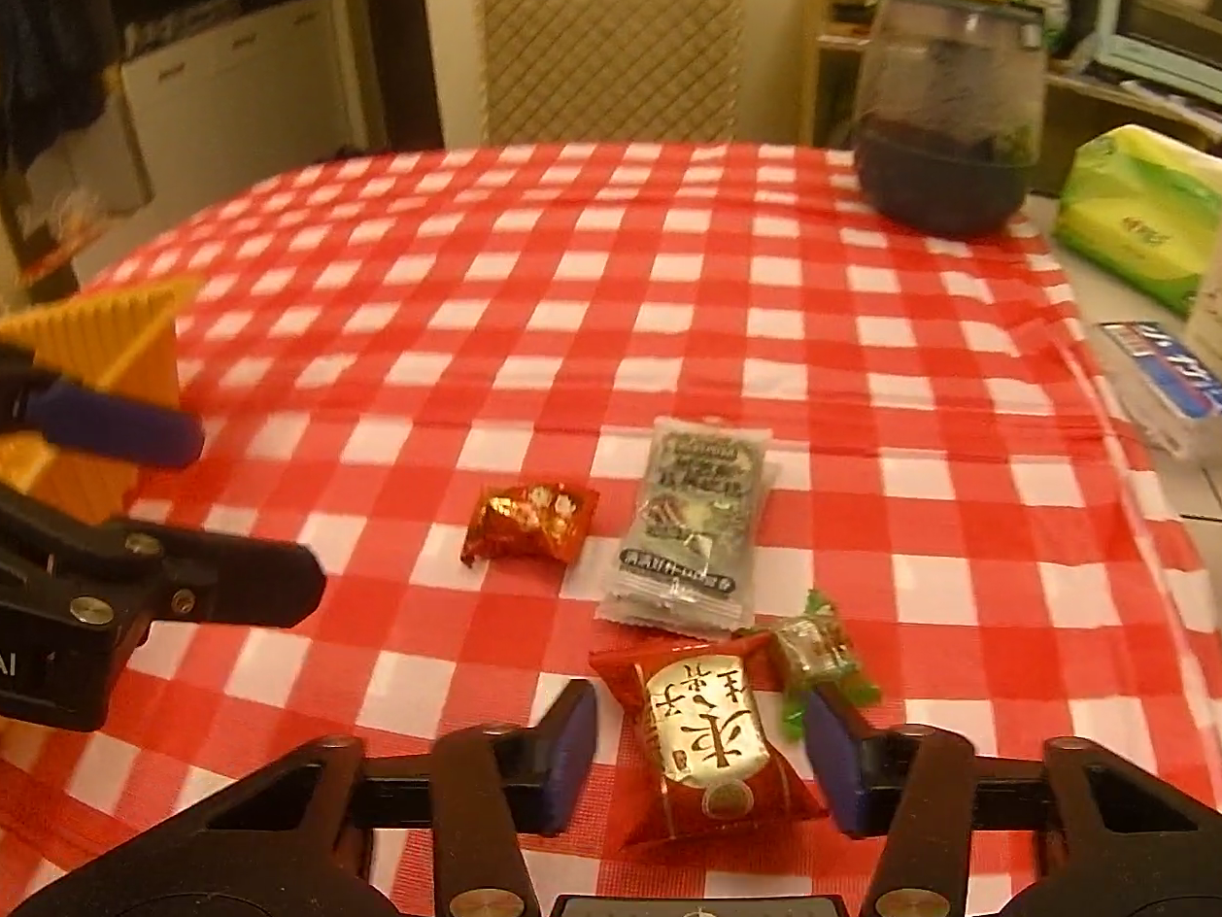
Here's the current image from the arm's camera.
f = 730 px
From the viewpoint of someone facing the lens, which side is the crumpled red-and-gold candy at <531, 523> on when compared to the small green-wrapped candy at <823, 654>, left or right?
right

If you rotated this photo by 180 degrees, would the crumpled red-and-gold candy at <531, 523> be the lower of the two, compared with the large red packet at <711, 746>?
yes

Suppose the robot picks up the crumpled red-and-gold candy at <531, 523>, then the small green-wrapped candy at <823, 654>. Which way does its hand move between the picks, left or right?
right

